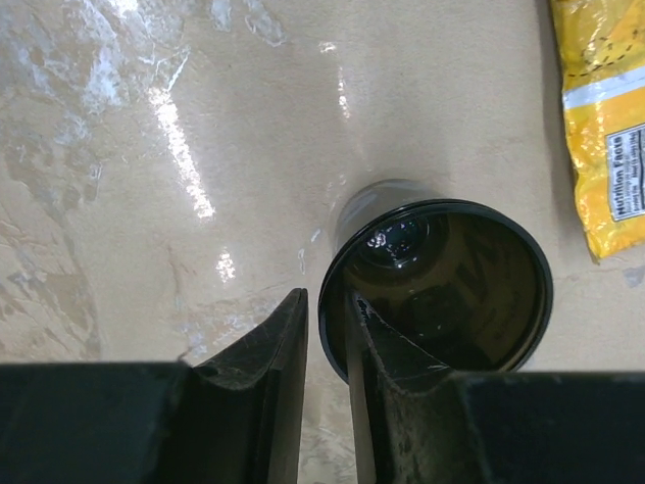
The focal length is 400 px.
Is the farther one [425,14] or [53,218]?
[53,218]

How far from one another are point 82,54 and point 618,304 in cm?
35.9

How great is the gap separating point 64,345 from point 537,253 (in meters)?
0.287

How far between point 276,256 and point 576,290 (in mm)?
200

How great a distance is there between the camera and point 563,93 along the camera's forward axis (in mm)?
201

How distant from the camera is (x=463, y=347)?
0.616ft

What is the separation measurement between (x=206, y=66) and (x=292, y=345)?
171 millimetres

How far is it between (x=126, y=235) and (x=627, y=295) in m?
0.328

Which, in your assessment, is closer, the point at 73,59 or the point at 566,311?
the point at 73,59

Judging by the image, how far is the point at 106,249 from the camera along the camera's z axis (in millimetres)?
243

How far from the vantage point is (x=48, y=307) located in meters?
0.256

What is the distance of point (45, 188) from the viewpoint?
0.748 ft

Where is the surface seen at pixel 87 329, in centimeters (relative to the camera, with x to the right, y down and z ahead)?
(-15.4, 5.7, 26.3)

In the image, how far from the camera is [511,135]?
22.4 cm

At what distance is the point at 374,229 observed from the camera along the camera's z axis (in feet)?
0.453

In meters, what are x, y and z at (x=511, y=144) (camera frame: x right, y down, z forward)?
(0.108, -0.055, 0.226)

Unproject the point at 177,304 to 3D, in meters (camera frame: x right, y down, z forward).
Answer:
(-0.093, 0.040, 0.258)

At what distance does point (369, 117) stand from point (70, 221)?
18.2cm

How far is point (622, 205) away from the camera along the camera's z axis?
8.46 inches

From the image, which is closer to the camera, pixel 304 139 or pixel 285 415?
pixel 285 415

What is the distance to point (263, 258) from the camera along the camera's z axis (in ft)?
0.814

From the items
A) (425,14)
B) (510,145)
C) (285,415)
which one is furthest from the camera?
(510,145)

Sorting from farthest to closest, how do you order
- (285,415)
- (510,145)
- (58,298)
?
(58,298), (510,145), (285,415)
